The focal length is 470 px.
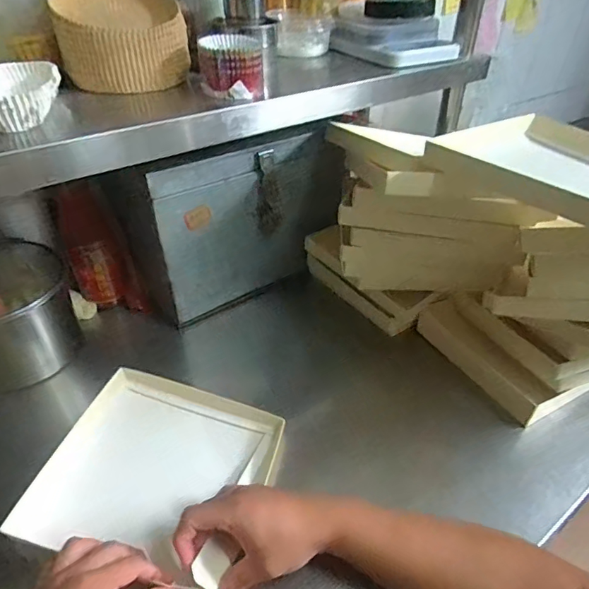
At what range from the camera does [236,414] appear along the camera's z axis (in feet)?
1.940

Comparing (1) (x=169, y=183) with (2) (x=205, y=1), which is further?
(2) (x=205, y=1)

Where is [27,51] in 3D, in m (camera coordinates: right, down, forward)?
(-0.331, -0.297, 0.642)

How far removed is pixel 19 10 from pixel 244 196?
336mm

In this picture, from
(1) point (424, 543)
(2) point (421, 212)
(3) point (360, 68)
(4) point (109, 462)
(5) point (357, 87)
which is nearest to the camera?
(1) point (424, 543)

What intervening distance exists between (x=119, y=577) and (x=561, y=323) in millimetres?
530

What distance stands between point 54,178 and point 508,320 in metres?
0.665

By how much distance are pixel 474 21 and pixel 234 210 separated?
0.491 meters

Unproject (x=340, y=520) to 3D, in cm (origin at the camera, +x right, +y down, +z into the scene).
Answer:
(4.3, 21.5, 42.6)

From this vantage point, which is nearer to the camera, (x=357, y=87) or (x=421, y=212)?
(x=421, y=212)

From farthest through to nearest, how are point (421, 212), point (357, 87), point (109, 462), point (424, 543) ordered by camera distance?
1. point (357, 87)
2. point (421, 212)
3. point (109, 462)
4. point (424, 543)

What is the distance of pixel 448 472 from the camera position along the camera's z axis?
0.552 m

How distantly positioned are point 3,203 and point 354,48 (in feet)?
1.874

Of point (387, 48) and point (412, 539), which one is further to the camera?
point (387, 48)

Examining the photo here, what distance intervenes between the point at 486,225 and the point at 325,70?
39.5 cm

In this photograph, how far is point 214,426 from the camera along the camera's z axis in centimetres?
58.0

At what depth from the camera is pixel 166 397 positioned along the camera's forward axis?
0.604 meters

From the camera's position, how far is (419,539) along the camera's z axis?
0.407 meters

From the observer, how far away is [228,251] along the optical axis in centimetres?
73.5

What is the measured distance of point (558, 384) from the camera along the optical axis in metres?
0.570

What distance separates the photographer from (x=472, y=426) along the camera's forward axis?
0.604 meters

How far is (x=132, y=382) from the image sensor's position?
0.613 m

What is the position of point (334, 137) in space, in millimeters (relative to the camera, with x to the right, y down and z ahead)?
(60, -227, 729)
